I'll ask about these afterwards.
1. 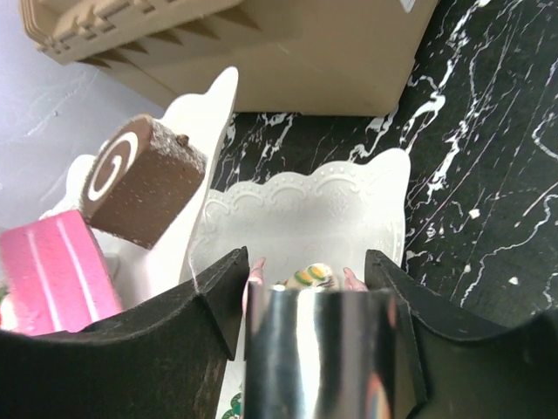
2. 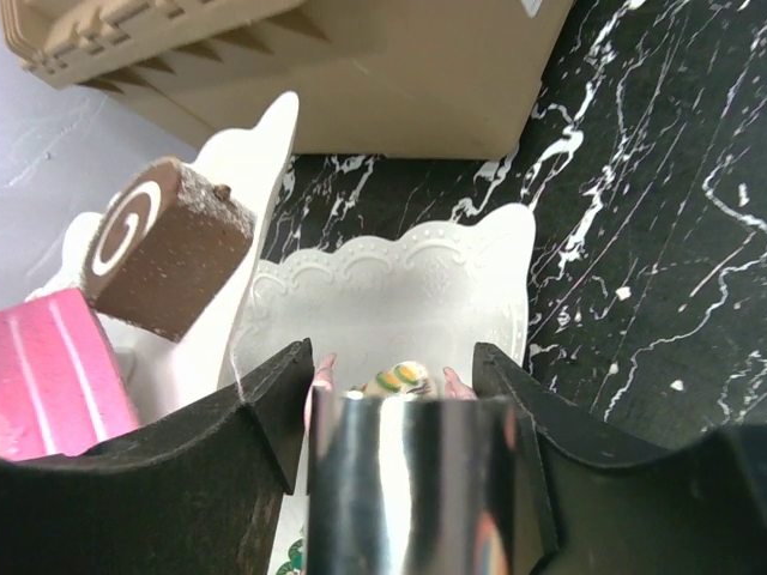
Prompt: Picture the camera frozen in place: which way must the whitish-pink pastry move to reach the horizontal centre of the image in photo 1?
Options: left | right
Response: right

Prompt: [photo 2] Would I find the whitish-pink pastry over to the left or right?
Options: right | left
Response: left

